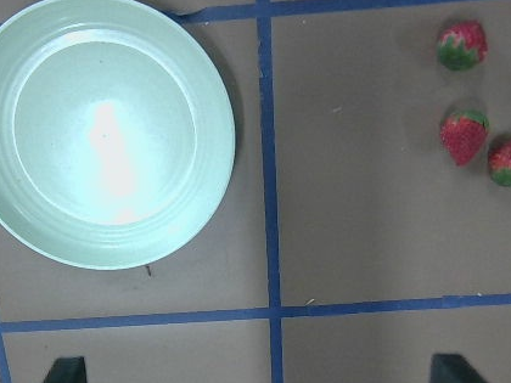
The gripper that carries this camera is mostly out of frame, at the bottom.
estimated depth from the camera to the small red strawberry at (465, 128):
40cm
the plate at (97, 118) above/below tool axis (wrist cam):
6cm up
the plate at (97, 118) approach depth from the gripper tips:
28cm
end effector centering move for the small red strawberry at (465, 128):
16cm right, 6cm up
